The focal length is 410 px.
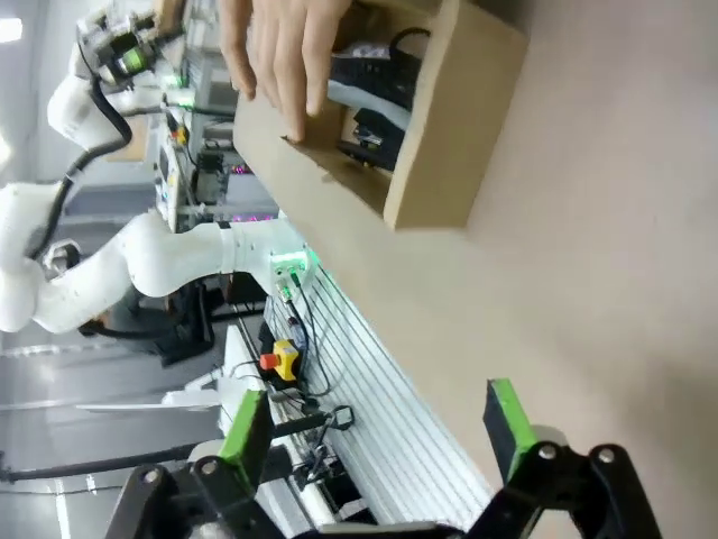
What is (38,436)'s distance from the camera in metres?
2.440

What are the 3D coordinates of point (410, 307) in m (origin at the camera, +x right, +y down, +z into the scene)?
(0.054, 0.030, 0.431)

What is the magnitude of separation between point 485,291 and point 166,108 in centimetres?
212.6

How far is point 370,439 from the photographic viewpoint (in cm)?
77.1

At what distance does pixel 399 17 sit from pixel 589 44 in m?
0.235

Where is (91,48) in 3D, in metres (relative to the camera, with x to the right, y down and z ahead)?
(-0.443, -0.380, 0.489)

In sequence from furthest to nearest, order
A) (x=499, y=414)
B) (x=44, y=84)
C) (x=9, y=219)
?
(x=44, y=84)
(x=9, y=219)
(x=499, y=414)

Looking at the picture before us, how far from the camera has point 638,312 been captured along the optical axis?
22.7 cm

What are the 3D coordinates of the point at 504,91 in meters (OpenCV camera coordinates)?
(0.116, -0.150, 0.287)

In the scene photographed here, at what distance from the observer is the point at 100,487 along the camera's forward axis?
97.20 inches

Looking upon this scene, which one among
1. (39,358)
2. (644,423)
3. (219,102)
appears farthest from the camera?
(39,358)

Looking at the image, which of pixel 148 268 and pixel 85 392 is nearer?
pixel 148 268

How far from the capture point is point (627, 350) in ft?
0.772

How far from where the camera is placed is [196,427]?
311.3cm

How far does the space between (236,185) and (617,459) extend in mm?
2569

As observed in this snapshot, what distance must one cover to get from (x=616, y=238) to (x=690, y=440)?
15.0cm

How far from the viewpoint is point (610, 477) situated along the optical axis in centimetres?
7.9

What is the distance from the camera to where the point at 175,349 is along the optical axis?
93.26 inches

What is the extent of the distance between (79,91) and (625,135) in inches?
29.78

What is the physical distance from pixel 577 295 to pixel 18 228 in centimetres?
88.5

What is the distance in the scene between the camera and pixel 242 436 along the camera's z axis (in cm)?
11.1

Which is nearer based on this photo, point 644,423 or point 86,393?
point 644,423
